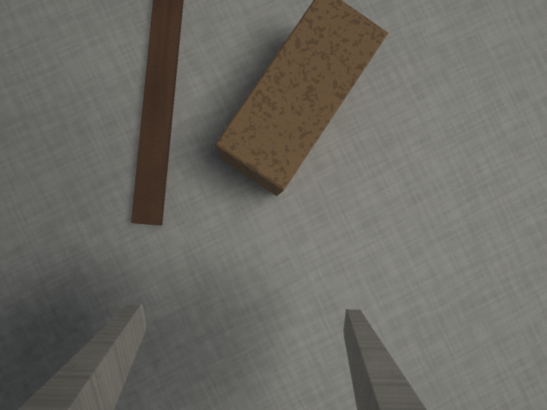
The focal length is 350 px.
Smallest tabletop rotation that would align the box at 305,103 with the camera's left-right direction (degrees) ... 56
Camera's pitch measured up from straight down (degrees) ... 4
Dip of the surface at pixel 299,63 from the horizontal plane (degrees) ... 0
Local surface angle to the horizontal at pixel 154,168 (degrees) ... 0
